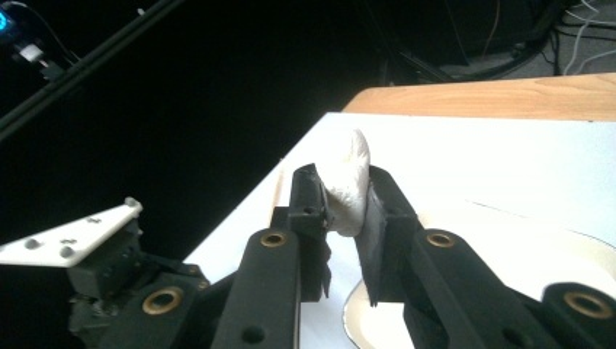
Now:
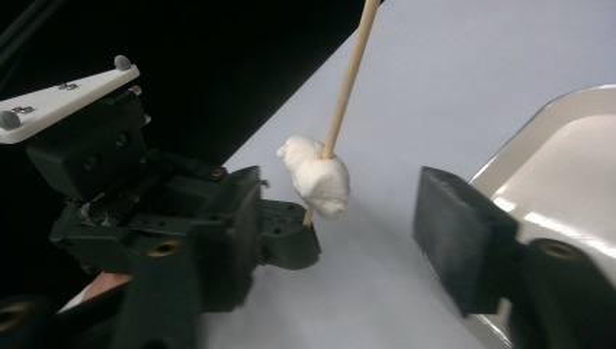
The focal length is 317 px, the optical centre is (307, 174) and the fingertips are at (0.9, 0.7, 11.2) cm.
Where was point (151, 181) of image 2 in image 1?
[145, 278]
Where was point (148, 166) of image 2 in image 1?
[142, 268]
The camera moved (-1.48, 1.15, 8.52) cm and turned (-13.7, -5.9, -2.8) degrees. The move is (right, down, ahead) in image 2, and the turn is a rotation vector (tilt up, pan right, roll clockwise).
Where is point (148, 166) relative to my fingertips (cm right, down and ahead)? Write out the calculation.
Match in image 1: (142, 268)
Lens distortion: small
With the camera's turn undone = (142, 268) rotated by (13.7, 5.9, 2.8) degrees = (184, 181)
Shift in x = 184 - 148 = 36 px
Pixels from centre = 184 - 307 = -123 px
Depth = (focal length · move right - pixels from centre · move ahead) / shift = (317 · (-1.48) - (-123) · 8.52) / 36 = (-469.16 - (-1047.96)) / 36 = 578.8 / 36 = 16.1 cm
Right of the camera = (x - centre x) · depth / focal length = (148 - 307) · 16.1 / 317 = -8.1 cm
Down from the camera = (y - centre y) · depth / focal length = (166 - 174) · 16.1 / 317 = -0.4 cm
Offset = (right, down, depth) - fingertips = (-8.1, -0.4, 16.1) - (0.9, 0.7, 11.2) = (-9.0, -1.1, 4.9) cm
Is that point where the fingertips would close? no
